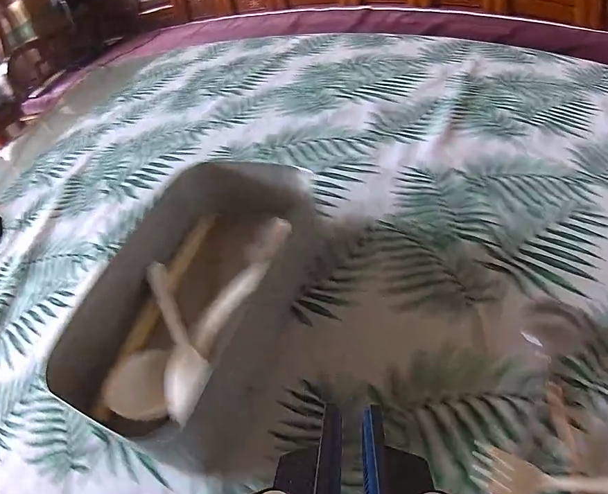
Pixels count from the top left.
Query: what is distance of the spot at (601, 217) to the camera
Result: 28.4 cm.
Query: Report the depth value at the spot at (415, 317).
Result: 26.0 cm.
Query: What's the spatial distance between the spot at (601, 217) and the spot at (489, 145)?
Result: 12.7 cm.
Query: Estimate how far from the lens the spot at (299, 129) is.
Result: 44.8 cm.
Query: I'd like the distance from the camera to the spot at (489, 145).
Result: 36.9 cm.
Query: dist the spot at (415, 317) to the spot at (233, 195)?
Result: 18.0 cm.
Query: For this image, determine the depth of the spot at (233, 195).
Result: 35.0 cm.
